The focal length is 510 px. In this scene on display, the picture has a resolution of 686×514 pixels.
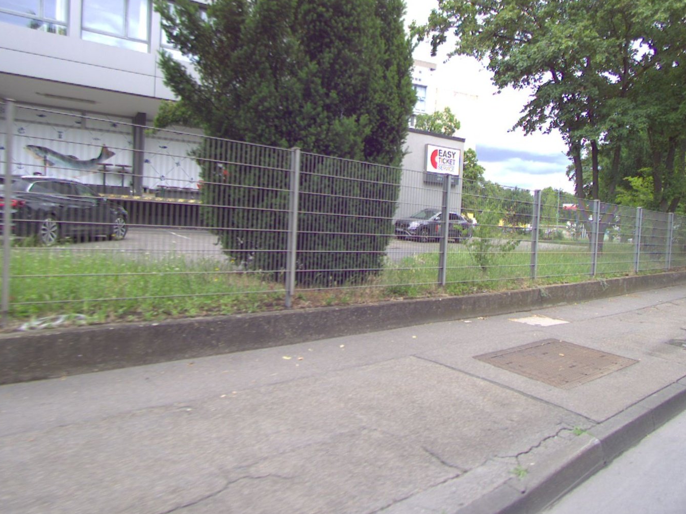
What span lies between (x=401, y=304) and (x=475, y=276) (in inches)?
86.3

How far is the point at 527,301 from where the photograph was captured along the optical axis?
8008mm

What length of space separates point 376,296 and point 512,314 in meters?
2.53

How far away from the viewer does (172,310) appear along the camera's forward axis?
457cm

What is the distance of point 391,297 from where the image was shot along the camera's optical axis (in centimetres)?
617

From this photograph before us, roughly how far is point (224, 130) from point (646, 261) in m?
12.1

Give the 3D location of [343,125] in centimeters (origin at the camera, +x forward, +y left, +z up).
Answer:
(570, 0, 144)

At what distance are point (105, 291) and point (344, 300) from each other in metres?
2.45

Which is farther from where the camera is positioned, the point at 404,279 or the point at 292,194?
the point at 404,279

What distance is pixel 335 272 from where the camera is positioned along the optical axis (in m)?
6.69

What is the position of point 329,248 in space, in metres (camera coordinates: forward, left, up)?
(5.61, 0.14, 0.09)

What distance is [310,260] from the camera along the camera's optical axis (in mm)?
5897

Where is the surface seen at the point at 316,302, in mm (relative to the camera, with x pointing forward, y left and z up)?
(5492, 283, -472)

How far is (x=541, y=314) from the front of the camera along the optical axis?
7.73 m

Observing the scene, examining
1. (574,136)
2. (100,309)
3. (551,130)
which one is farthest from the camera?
(551,130)

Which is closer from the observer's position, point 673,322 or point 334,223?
point 334,223

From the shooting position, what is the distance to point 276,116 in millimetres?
5667

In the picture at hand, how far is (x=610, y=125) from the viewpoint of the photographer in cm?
1563

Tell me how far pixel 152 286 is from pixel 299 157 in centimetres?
207

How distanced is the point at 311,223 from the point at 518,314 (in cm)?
348

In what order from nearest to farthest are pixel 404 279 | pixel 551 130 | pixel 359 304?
pixel 359 304
pixel 404 279
pixel 551 130

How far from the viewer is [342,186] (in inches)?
233

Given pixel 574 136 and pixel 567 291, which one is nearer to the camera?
pixel 567 291
